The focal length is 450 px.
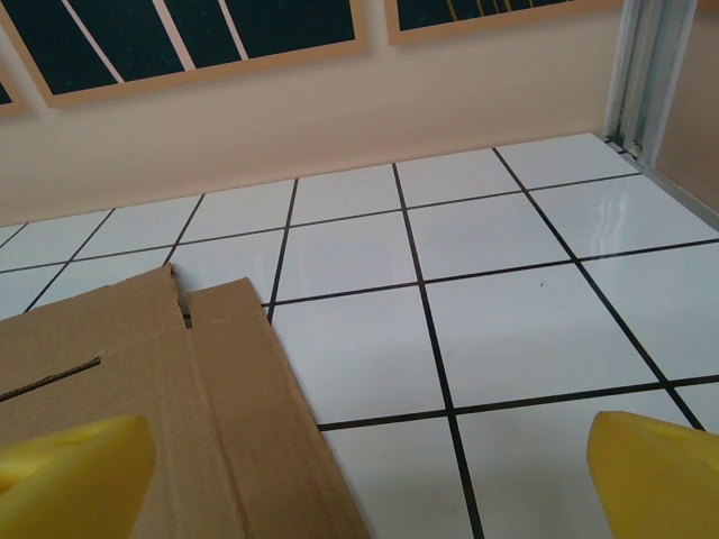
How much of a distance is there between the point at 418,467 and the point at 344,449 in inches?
1.37

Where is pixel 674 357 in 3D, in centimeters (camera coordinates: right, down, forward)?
(15.3, 4.1, 21.4)

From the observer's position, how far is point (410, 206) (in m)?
0.37

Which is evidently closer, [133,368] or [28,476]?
[28,476]

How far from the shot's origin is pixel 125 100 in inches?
17.43

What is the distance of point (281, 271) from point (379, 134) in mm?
217

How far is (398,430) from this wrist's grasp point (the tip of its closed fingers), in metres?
0.12

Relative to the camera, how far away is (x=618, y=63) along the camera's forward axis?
43.2 centimetres

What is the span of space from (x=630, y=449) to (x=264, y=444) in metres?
0.17

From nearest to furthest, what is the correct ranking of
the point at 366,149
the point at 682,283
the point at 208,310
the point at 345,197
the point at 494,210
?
the point at 682,283 < the point at 208,310 < the point at 494,210 < the point at 345,197 < the point at 366,149

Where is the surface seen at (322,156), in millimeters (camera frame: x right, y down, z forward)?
(-39, -127, 479)

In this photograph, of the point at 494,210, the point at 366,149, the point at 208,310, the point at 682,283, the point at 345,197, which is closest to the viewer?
the point at 682,283

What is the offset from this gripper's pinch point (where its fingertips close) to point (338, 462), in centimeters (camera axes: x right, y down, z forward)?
(-1.1, 5.0, 10.6)

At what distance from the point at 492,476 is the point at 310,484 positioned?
77 millimetres

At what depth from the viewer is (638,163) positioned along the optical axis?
0.37m

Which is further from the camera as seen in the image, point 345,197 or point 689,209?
point 345,197

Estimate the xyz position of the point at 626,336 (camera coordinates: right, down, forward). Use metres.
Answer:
(0.139, 0.032, 0.229)

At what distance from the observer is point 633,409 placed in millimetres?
196

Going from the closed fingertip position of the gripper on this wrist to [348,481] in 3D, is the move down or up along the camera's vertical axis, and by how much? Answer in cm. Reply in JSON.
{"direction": "down", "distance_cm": 5.5}

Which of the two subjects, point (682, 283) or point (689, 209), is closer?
point (682, 283)

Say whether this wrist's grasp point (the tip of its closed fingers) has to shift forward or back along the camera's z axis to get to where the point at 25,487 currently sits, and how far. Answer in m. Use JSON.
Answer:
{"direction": "back", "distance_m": 0.030}

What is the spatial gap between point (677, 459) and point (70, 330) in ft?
1.11

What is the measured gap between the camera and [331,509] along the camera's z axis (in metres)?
0.18

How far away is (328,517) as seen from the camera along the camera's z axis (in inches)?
7.03

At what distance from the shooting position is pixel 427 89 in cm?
44.4

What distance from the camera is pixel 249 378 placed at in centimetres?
24.5

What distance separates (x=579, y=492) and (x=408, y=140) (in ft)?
1.24
